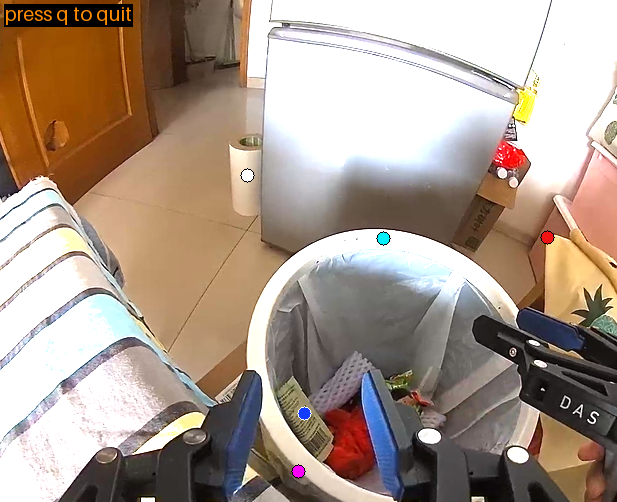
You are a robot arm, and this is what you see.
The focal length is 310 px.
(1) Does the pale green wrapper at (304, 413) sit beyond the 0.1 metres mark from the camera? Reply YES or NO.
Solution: YES.
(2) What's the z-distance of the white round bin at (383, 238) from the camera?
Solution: 0.283 metres.
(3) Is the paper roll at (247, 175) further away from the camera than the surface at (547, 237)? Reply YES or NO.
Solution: YES.
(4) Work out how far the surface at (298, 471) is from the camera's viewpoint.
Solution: 0.137 metres.
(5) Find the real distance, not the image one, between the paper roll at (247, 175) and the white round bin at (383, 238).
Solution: 0.704 metres.
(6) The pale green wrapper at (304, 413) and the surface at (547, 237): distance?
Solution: 0.603 metres.
